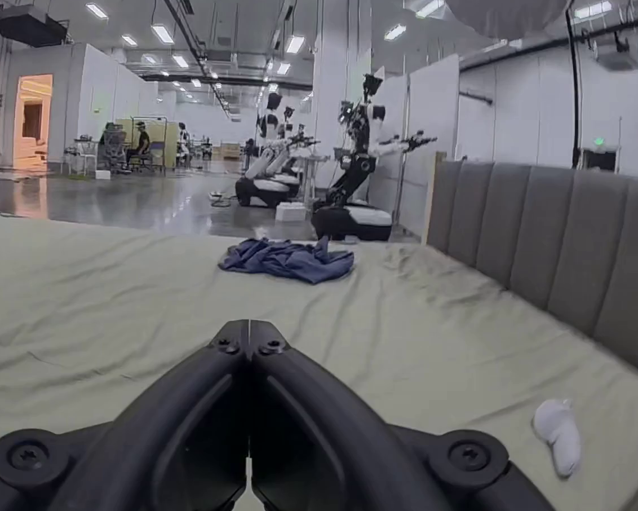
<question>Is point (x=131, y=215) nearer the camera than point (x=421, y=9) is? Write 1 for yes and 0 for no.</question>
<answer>1</answer>
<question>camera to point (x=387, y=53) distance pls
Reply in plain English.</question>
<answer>By my estimate, point (x=387, y=53) is 6.99 m from the camera.</answer>
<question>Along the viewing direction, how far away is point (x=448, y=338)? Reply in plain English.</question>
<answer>Point (x=448, y=338) is at a depth of 0.60 m.</answer>
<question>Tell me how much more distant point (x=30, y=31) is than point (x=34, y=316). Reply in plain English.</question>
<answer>In this image, point (x=30, y=31) is behind point (x=34, y=316) by roughly 3.08 m.</answer>
